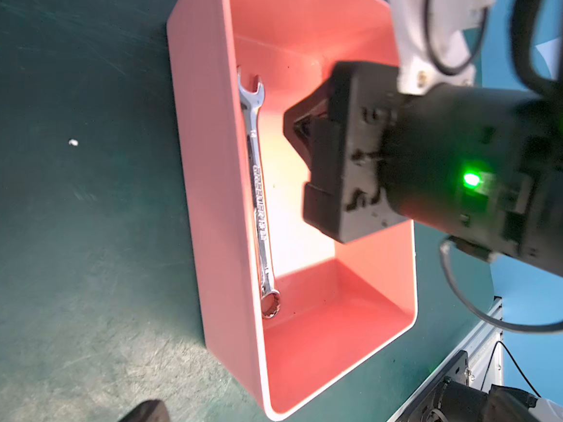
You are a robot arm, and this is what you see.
Tell me how to nudge the arm so it's aiming right at the salmon-pink storage box at column 272, row 15. [inches] Leave out the unit. Use signs: + is right and up.
Answer:
-1.5, 3.8
Horizontally speaking, is the wrench at column 252, row 99 right of the tool tip?
Answer:
no
Would a 4.6 inches advance of the TCP along its approach vector fall short of the wrench at column 252, row 99?
Answer:
yes
